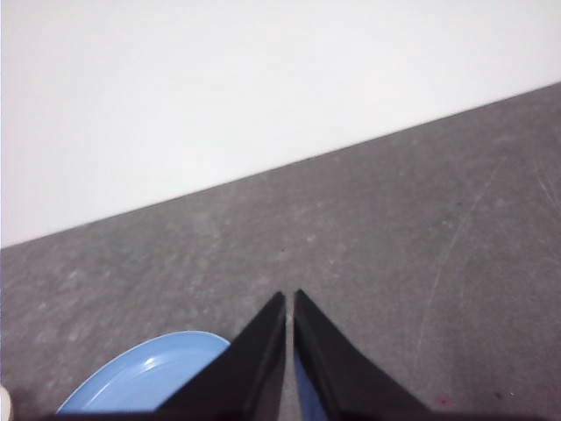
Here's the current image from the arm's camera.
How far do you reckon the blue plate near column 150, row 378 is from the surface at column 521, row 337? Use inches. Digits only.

13.3

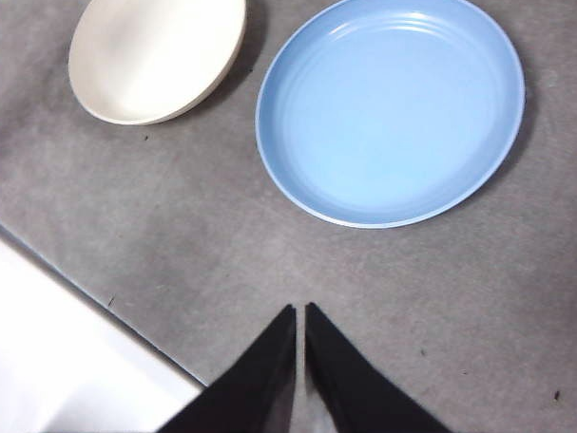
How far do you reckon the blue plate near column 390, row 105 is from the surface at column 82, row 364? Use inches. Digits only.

13.4

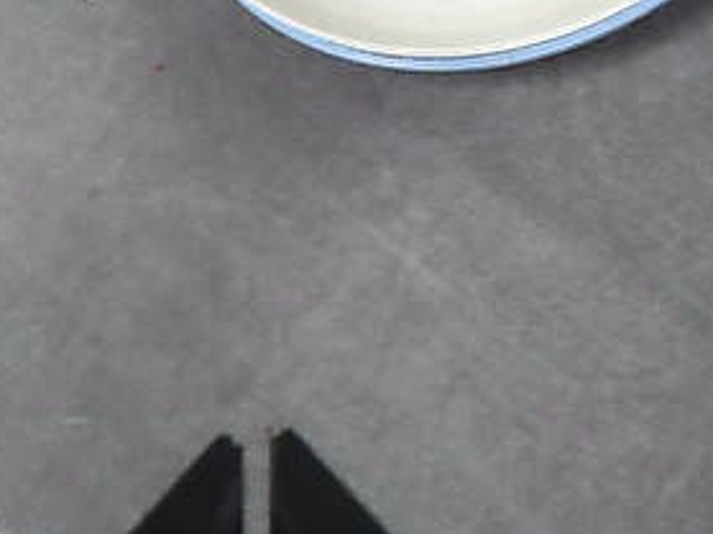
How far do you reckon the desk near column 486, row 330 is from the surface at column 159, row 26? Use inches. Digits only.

6.0

